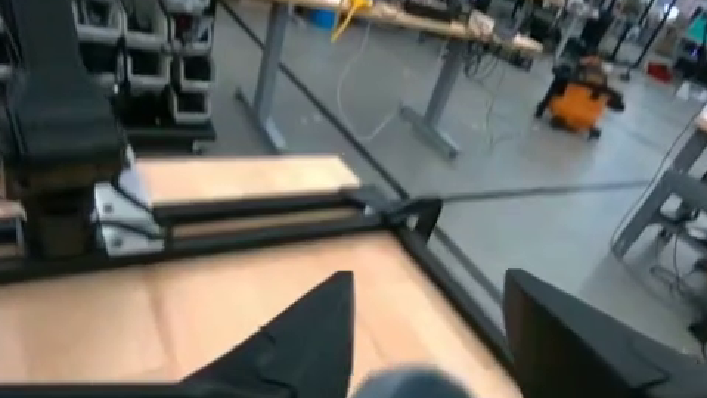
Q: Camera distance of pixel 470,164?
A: Approximately 3.01 m.
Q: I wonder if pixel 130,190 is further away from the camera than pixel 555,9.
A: no
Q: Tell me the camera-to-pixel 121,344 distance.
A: 0.40 m, roughly.
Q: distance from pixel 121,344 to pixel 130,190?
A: approx 0.19 m
